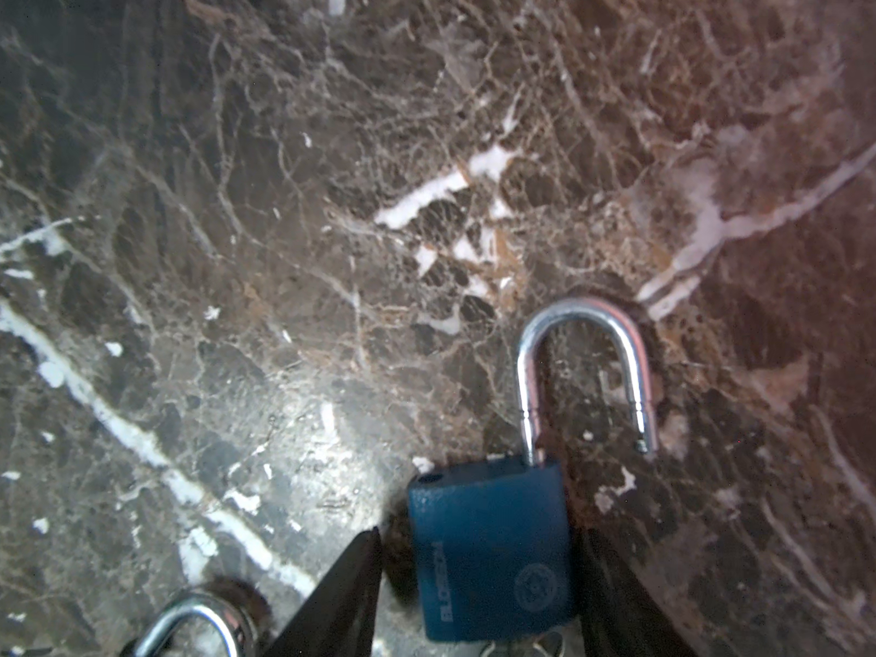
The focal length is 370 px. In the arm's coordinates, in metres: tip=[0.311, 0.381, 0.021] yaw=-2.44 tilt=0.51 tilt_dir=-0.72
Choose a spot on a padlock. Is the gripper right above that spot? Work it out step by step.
Padlock: pixel (487, 512)
Where the gripper would land: (469, 551)
Error right in the image ≈ 0.005 m
Error up in the image ≈ 0.013 m
Image right, in the arm's axes = (cos(yaw), sin(yaw)) = (cos(-2.44), sin(-2.44)) = (-0.764, -0.645)
Image up, in the arm's axes = (-sin(yaw), cos(yaw)) = (0.645, -0.764)
Move = error right × image right + error up × image up = 0.005 × (-0.764, -0.645) + 0.013 × (0.645, -0.764) = (0.005, -0.013) m
Target = tip + move = (0.311, 0.381) + (0.005, -0.013) = (0.316, 0.368) m
Distance to move = √(0.005² + (-0.013)²) = 0.014 m
Lined up (within 0.02 m)? 0.014 < 0.02, so yes
